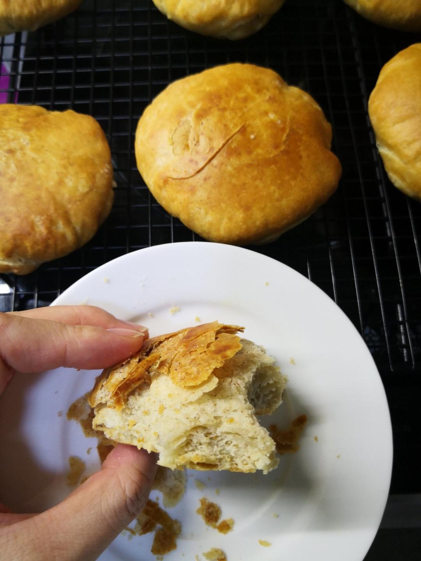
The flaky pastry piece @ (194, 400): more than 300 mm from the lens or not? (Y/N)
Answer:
N
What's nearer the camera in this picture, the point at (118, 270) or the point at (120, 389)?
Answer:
The point at (120, 389).
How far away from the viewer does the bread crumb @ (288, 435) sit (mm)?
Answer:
Close to 263 mm.
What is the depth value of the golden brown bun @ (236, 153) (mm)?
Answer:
The golden brown bun @ (236, 153) sits about 271 mm away.
